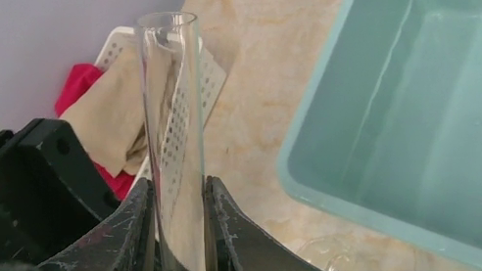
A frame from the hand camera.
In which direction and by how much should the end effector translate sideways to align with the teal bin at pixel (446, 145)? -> Right 10.0 in
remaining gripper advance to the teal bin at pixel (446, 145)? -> 6.9 in
